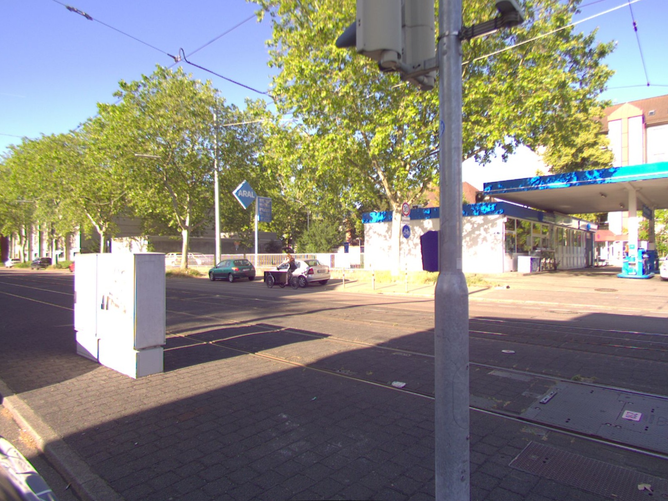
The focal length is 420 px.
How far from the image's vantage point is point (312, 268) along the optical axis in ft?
69.1

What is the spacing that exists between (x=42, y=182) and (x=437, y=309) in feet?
135

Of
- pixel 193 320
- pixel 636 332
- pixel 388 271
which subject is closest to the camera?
pixel 636 332

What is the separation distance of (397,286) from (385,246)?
8.22 m

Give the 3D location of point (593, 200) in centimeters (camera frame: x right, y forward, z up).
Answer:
(1617, 2570, 305)

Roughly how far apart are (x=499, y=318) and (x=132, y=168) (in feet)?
89.0

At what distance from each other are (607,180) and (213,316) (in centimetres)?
1880

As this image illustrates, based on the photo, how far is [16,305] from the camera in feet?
41.1

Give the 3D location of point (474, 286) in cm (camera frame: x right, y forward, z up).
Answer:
(615, 1810, -154)

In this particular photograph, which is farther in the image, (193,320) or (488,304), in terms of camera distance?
(488,304)

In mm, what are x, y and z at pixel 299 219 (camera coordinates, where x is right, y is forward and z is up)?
(-5116, 62819, 4546)

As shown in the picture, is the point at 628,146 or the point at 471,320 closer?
the point at 471,320

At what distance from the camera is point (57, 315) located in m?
10.0

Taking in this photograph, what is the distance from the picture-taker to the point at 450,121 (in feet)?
6.45

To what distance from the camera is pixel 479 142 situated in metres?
1.99

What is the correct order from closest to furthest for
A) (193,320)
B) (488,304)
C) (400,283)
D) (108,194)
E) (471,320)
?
(471,320), (193,320), (488,304), (400,283), (108,194)

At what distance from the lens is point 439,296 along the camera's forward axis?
16.3m

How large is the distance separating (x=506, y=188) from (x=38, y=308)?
2102cm

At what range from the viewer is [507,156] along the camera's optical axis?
20.4m

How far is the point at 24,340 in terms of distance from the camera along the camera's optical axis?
7.05 metres

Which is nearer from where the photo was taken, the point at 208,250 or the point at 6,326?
the point at 6,326

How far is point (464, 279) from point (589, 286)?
500cm

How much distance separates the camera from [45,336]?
7461 mm
